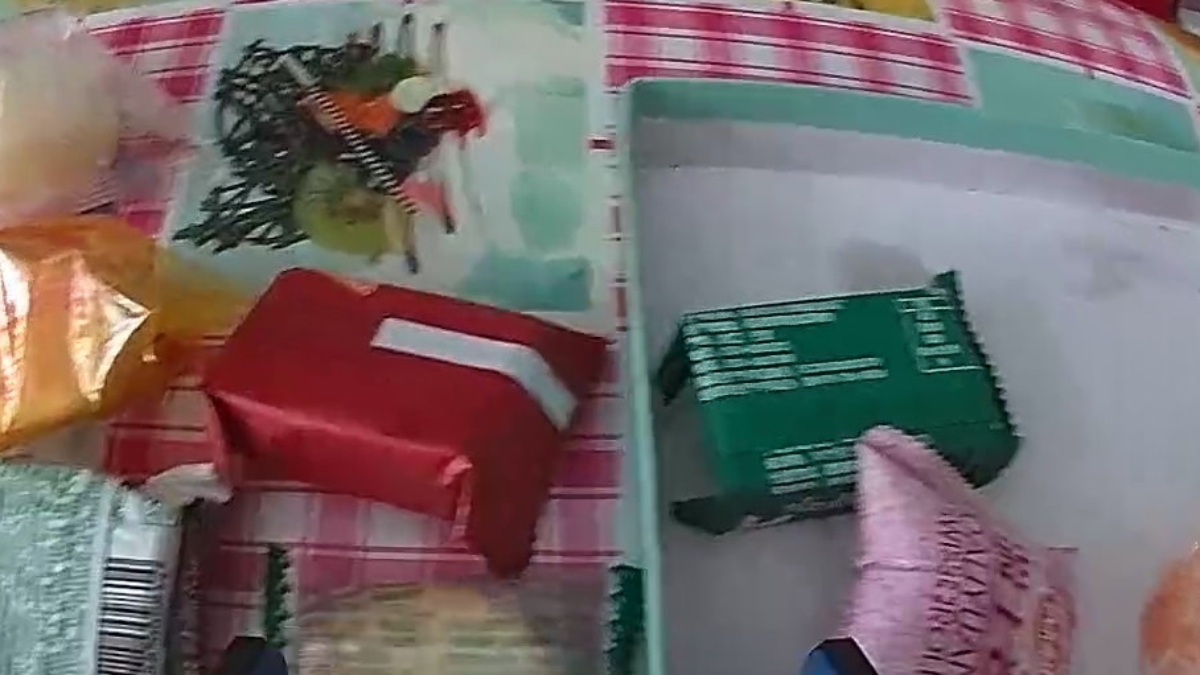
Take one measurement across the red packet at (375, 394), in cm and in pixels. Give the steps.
True span ~ 7.2 cm
Edge pixels: (226, 342), (557, 458)
Apparent span = sqrt((557 - 226)**2 + (458 - 342)**2) = 351 px
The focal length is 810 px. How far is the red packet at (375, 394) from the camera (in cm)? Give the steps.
Depth = focal length * true span / apparent span = 810 * 7.2 / 351 = 16.6 cm
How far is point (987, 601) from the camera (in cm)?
12.8
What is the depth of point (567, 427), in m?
0.184
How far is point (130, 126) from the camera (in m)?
0.191
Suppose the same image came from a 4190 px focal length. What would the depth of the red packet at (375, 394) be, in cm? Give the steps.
Depth = focal length * true span / apparent span = 4190 * 7.2 / 351 = 85.9 cm
